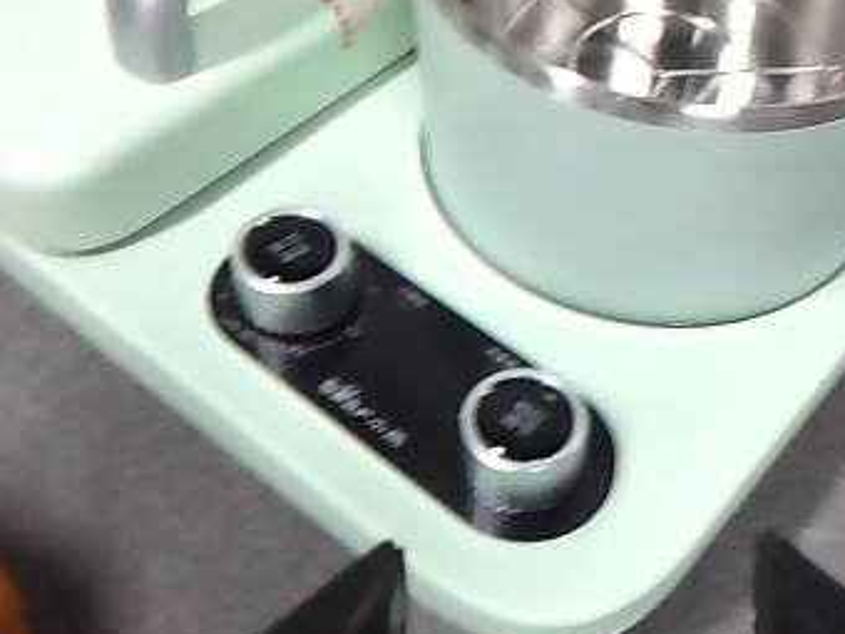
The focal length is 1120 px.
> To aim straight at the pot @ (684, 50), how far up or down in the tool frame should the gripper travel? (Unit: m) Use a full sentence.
In the wrist camera image, the vertical offset of the pot @ (684, 50) from the gripper's pointing line is 0.018 m up.
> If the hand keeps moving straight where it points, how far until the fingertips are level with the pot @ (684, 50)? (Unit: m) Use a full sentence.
The forward offset of the pot @ (684, 50) from the gripper's fingertips along the approach axis is 0.266 m.
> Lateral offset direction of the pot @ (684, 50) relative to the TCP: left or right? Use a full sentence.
Aligning the TCP with the pot @ (684, 50) requires a shift to the right.
